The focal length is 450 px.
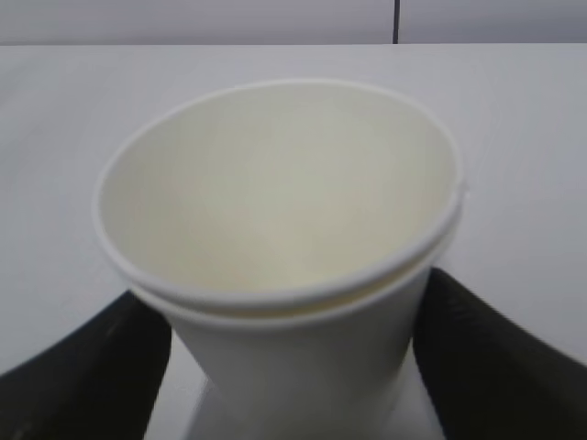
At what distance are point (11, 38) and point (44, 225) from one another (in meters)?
0.322

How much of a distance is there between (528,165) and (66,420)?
0.710 feet

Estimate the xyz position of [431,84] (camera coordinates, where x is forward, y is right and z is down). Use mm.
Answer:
(289, 87, -76)

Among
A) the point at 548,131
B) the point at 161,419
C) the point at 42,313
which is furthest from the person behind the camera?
the point at 548,131

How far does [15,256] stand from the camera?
21.0 centimetres

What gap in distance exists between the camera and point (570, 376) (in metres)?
0.070

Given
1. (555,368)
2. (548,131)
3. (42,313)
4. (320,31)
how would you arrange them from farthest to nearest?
(320,31) > (548,131) > (42,313) > (555,368)

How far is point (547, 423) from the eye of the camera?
6.5cm

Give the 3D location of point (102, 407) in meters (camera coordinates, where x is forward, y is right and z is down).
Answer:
(0.077, -0.033, 0.035)

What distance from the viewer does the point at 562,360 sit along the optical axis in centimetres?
7.4

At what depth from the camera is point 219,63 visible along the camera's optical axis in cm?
35.0

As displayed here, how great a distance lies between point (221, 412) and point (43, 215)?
0.149m

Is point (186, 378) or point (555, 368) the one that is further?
point (186, 378)

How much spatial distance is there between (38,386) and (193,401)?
85 mm

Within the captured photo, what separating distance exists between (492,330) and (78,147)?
0.868 feet

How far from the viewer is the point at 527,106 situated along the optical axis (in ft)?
0.842

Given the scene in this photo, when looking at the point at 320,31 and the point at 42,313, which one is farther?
the point at 320,31

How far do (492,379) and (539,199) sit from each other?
14.4 centimetres

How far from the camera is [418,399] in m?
0.139

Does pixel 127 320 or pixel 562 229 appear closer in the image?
pixel 127 320

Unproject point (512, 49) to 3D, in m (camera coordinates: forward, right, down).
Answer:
(0.312, 0.149, -0.106)

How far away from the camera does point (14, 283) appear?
0.643 ft

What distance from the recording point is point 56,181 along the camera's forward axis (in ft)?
0.830
